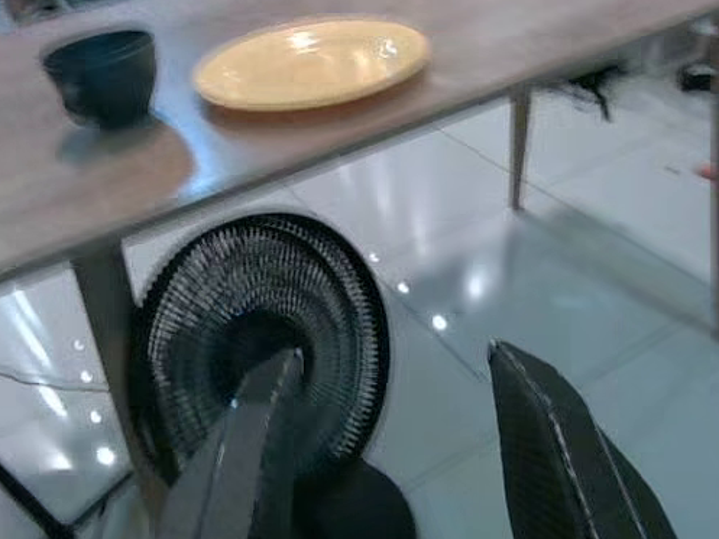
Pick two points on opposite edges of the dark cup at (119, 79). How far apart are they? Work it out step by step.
Real size ≈ 8.9 cm
Opposite edges: (60, 91), (155, 72)
Size in the image = √((155 - 60)² + (91 - 72)²) = 97 px
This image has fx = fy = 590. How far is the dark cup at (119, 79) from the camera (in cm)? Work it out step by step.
Depth = focal length × real size / size in the image = 590 × 8.9 / 97 = 54.1 cm
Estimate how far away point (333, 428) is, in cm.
69.0
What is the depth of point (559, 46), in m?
0.594
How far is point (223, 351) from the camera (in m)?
0.642
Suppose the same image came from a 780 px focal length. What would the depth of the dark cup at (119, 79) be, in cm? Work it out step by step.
Depth = focal length × real size / size in the image = 780 × 8.9 / 97 = 71.6 cm
